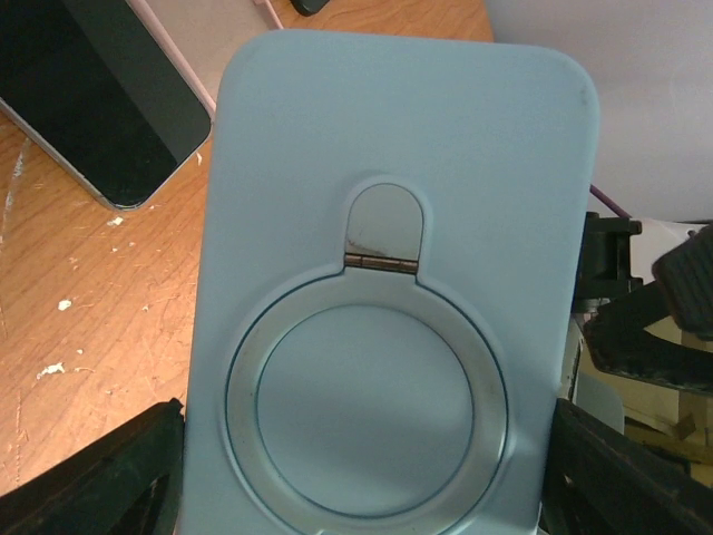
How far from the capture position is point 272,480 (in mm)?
77

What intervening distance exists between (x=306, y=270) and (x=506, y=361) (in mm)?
38

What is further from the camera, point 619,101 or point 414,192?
point 619,101

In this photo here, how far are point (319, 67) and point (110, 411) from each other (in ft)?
0.59

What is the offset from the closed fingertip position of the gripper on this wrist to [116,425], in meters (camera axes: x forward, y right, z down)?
(0.096, -0.106, 0.034)

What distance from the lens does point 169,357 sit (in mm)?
211

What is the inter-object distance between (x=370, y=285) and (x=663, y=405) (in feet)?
12.60

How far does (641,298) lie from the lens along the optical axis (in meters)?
0.13

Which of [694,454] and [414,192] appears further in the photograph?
[694,454]

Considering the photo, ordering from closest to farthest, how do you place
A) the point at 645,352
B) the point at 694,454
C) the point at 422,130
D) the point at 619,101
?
1. the point at 422,130
2. the point at 645,352
3. the point at 619,101
4. the point at 694,454

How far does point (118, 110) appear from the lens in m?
0.19

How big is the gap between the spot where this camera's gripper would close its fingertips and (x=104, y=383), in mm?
143

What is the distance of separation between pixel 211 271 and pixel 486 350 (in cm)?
5.0

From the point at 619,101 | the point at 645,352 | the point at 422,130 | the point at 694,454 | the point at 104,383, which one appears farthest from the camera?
the point at 694,454

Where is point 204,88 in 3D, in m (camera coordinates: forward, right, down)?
(0.218, -0.075, -0.091)

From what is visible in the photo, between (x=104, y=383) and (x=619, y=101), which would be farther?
(x=619, y=101)

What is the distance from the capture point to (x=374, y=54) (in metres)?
0.07

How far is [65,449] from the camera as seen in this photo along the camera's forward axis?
0.574 ft

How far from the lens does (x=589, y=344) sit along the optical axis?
0.417 feet

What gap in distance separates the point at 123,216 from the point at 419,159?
166mm

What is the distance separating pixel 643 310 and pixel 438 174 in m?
0.09

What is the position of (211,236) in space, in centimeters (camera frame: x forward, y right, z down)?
(7.7, -2.5, -0.6)

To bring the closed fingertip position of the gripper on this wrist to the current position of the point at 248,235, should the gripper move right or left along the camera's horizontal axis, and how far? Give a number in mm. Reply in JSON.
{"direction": "left", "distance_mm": 20}

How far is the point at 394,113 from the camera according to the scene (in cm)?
7.4

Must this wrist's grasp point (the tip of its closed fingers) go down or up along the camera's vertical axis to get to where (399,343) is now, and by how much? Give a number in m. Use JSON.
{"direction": "up", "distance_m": 0.022}

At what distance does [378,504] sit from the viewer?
0.253ft

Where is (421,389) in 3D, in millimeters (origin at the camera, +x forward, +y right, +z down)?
(76, 12, 21)
